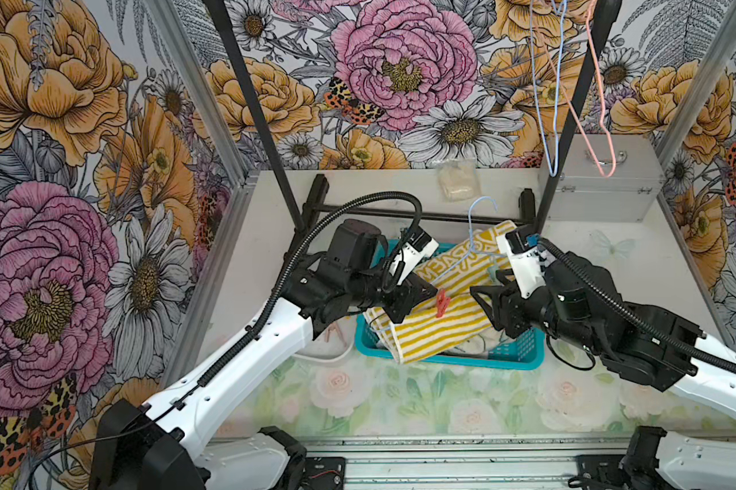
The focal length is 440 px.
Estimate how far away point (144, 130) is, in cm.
85.8
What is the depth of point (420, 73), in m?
1.04
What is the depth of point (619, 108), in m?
1.12
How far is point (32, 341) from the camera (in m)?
0.62
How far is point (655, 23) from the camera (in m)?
0.95
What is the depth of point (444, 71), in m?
1.04
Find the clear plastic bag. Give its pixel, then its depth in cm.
(459, 179), 119.6 cm
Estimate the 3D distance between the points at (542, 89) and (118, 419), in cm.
100.5
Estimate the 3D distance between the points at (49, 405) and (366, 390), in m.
0.49
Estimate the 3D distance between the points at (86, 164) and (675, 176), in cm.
132.3
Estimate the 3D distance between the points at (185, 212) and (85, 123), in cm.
33.1
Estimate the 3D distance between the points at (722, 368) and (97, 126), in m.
0.96
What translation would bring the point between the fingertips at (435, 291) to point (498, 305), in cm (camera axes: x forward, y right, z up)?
-16.5, 8.4, 1.1
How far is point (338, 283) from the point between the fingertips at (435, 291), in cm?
21.2
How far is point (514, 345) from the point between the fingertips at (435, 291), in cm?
25.9
